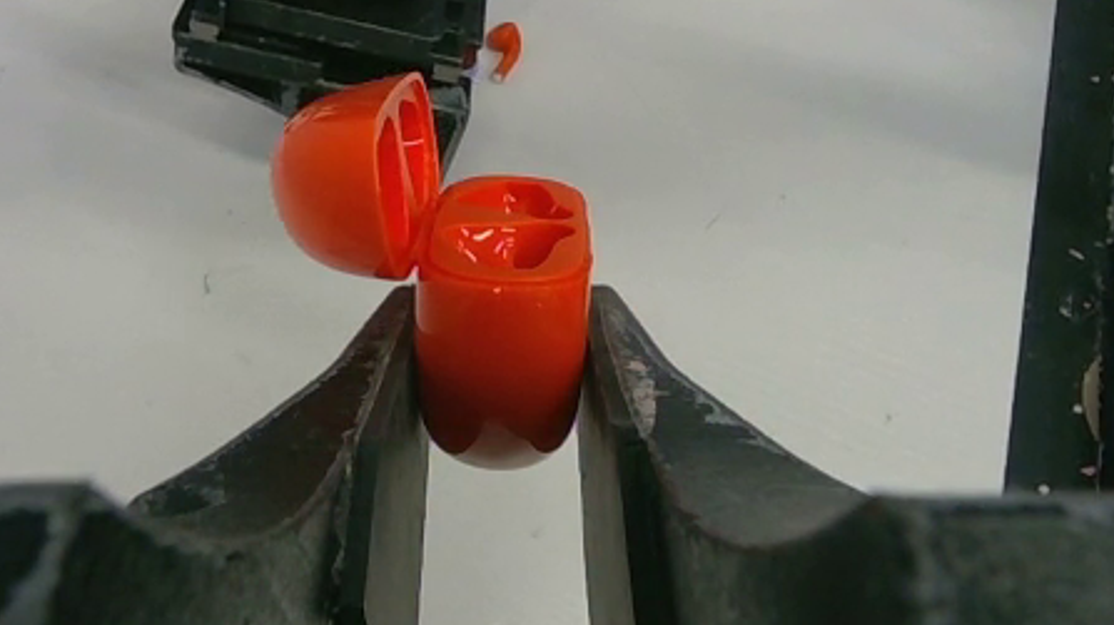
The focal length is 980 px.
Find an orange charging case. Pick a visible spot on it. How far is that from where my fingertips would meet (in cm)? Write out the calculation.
Where the fingertips would meet: pixel (503, 305), depth ≈ 14.9 cm
Orange charging case: pixel (494, 250), depth ≈ 11.5 cm
Ahead = object depth - fingertip depth = 11.5 - 14.9 = -3.4 cm
Right of the fingertips ≈ 0.0 cm
Down from the fingertips ≈ -1.1 cm
Straight-line distance = √(ahead² + right² + down²) = √((-3.4)² + 0.0² + (-1.1)²) = 3.6 cm
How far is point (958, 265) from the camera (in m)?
0.410
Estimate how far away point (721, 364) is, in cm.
37.5
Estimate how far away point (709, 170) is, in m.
0.431
